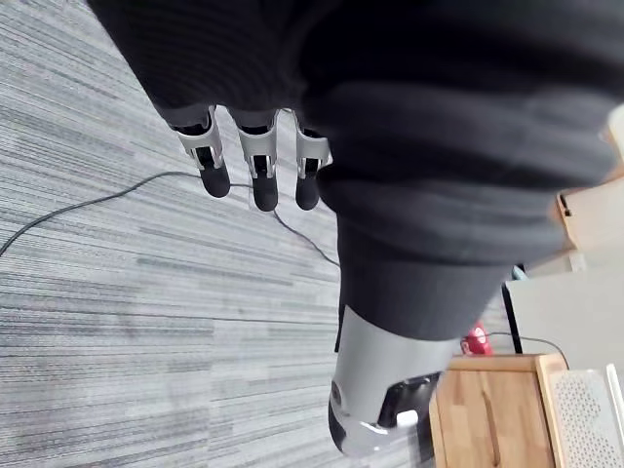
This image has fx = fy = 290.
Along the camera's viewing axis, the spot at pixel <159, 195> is sixty-five centimetres out.
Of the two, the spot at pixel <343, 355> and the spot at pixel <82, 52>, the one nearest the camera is the spot at pixel <343, 355>.
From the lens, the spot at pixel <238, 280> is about seventy-three centimetres away.
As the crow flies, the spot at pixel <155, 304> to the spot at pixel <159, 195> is twenty-four centimetres.
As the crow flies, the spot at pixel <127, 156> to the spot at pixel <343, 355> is seventy-two centimetres.
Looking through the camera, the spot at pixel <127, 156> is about sixty-three centimetres away.
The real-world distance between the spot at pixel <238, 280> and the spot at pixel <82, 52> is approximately fifty-nine centimetres.
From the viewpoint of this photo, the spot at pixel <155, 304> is sixty centimetres away.
